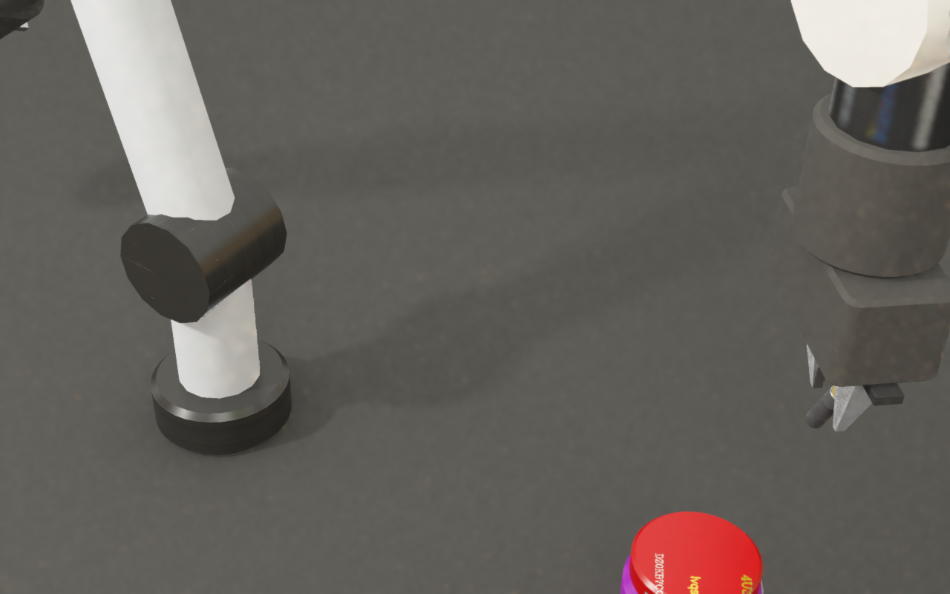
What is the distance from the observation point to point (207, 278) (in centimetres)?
79.4

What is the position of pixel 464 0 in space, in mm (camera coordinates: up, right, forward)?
(319, -12, 1468)

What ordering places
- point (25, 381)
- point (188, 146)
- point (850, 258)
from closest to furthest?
point (850, 258), point (188, 146), point (25, 381)

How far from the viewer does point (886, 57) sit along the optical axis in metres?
0.566

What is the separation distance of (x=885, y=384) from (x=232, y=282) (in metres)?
0.382

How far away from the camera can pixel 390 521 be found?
838mm

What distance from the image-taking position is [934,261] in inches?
25.37

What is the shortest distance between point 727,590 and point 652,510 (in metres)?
0.189

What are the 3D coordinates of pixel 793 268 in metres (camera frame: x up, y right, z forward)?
(0.015, 0.162, 0.693)

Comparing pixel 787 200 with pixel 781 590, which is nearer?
pixel 787 200

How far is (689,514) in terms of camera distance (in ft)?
2.306

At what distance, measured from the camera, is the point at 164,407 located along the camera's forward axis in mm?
873

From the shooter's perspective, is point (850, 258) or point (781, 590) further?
point (781, 590)

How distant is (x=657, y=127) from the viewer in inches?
49.14

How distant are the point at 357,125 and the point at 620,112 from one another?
0.801ft

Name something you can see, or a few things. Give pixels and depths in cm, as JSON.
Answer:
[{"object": "battery", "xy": [821, 410], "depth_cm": 73.1}]

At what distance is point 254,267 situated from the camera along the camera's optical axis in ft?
2.737

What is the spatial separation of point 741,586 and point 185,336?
0.381 meters
